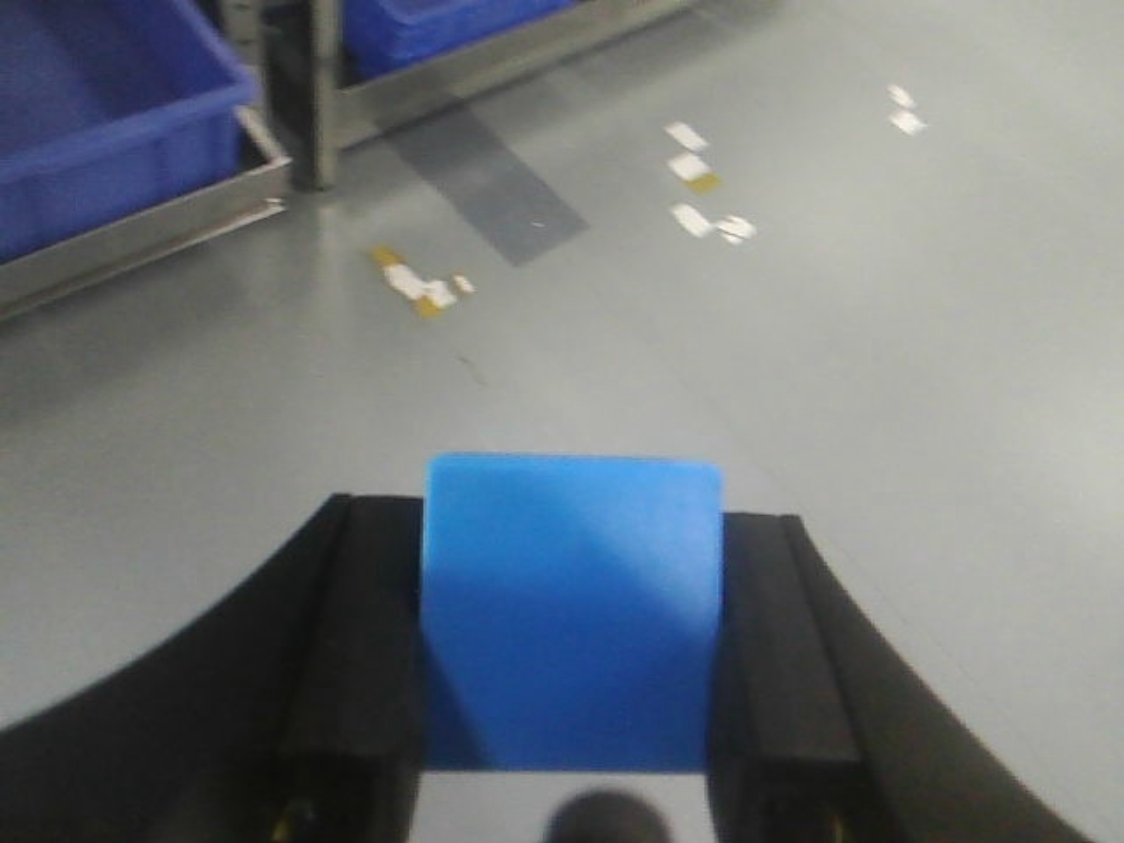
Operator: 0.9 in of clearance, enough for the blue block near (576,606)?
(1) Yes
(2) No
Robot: 2
